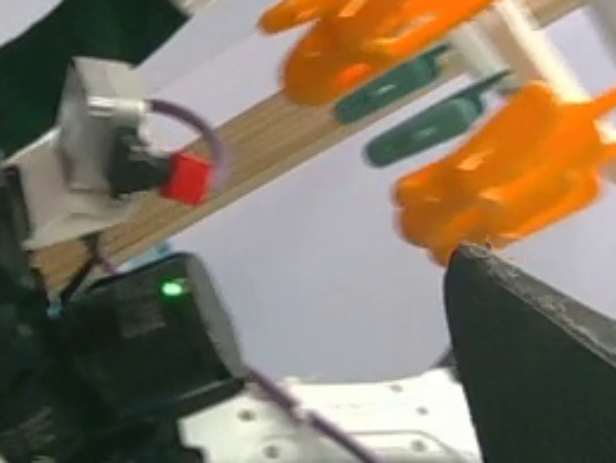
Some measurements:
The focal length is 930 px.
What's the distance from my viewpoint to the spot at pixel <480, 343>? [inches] about 5.4 in
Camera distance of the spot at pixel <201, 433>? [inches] about 18.1 in
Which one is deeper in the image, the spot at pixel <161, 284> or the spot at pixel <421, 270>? the spot at pixel <421, 270>
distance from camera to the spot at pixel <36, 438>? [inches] about 15.1 in
